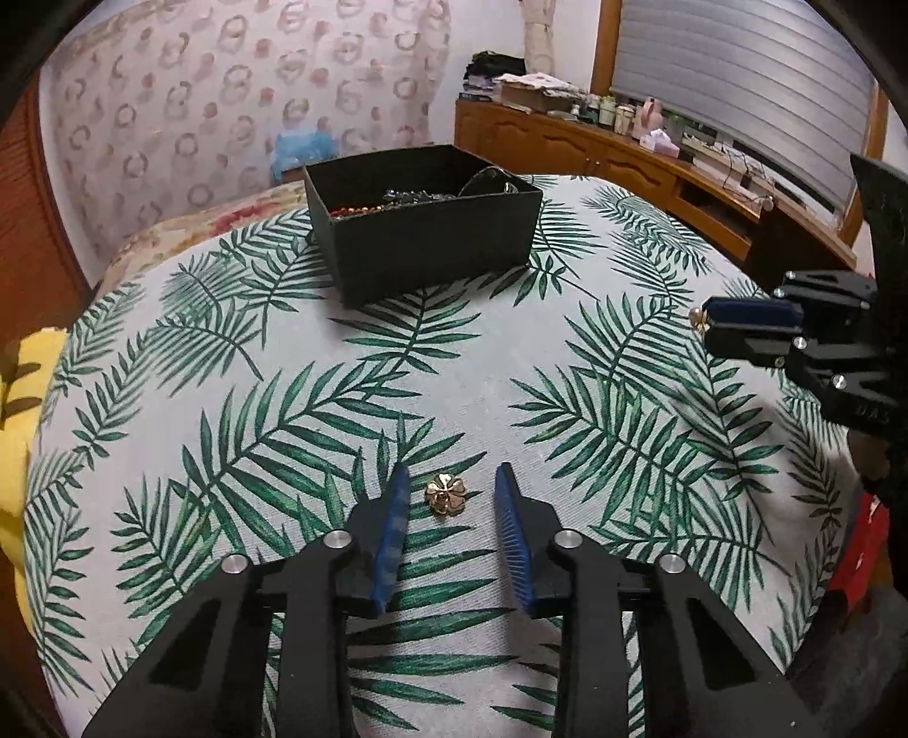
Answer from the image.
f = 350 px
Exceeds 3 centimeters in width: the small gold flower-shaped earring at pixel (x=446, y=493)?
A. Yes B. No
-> B.
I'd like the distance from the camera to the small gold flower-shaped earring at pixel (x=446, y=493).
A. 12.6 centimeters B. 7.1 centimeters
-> A.
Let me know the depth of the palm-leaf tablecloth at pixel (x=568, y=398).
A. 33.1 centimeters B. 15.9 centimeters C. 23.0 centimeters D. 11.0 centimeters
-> B.
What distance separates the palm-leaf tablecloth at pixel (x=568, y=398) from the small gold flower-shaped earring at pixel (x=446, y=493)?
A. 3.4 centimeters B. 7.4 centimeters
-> B.
